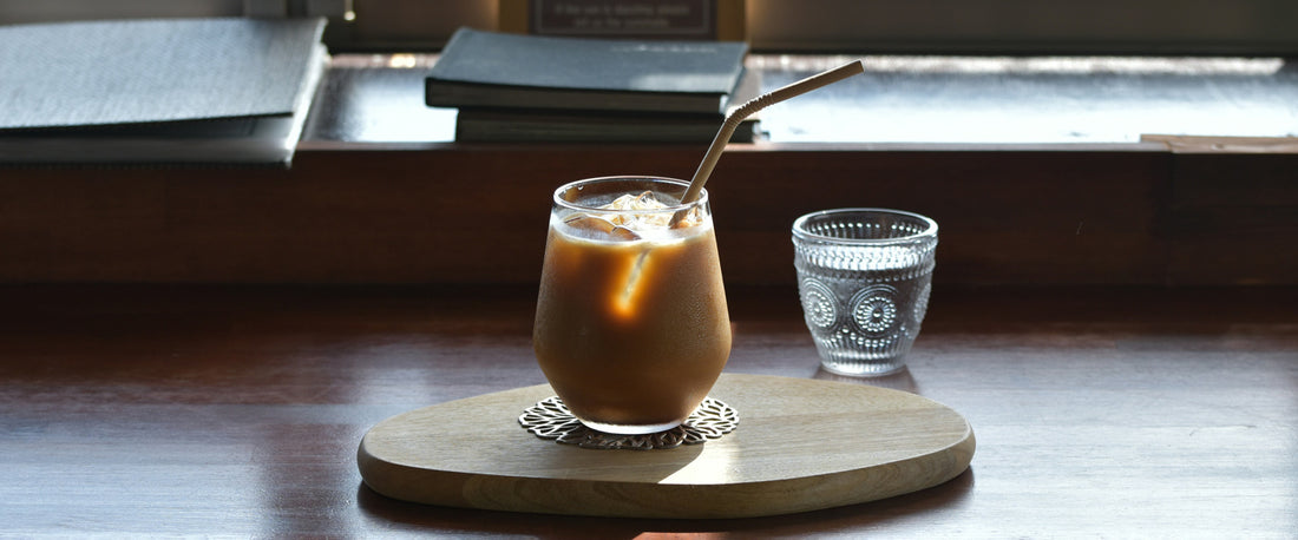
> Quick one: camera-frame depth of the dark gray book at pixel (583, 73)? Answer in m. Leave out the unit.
1.37
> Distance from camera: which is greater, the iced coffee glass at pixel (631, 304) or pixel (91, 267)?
pixel (91, 267)
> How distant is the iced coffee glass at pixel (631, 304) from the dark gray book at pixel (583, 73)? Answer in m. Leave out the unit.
0.40
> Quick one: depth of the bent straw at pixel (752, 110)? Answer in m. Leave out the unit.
1.01
